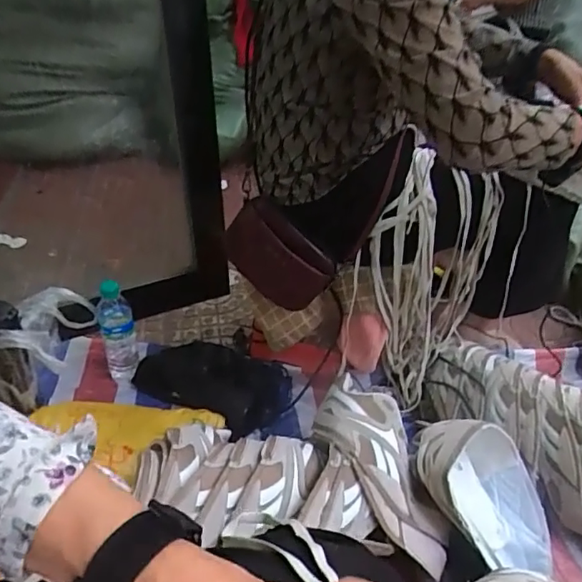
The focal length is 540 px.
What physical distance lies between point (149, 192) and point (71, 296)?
1.961 ft

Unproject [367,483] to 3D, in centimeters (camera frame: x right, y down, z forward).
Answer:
(10.4, 26.1, 72.6)

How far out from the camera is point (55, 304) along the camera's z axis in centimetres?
100.1

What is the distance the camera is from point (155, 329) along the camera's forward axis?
124.3 centimetres

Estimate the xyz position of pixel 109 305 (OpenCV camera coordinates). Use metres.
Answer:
(-0.346, 0.028, 1.018)

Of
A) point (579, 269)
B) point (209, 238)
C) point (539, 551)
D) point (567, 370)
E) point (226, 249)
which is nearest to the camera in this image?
point (539, 551)

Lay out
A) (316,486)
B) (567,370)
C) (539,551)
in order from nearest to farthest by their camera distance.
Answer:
(316,486), (539,551), (567,370)

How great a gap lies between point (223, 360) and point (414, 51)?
669mm

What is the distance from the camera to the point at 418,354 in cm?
102.5

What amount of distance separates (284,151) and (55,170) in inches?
51.32

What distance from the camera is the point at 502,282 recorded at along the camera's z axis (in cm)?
102.6

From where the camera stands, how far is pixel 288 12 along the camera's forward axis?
837 mm

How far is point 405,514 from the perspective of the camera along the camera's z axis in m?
0.730

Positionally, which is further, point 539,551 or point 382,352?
point 382,352

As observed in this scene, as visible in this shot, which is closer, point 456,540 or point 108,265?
point 456,540

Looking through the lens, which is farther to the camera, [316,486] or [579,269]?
[579,269]

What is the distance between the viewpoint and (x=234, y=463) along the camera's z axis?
712 mm

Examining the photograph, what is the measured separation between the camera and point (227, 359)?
1090 millimetres

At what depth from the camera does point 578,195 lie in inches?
36.14

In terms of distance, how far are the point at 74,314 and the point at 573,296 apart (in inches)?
49.58

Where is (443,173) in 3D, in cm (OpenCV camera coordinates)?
(25.1, -19.3, 87.9)

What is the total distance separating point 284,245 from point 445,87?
347 millimetres

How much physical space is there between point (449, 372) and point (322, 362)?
9.25 inches
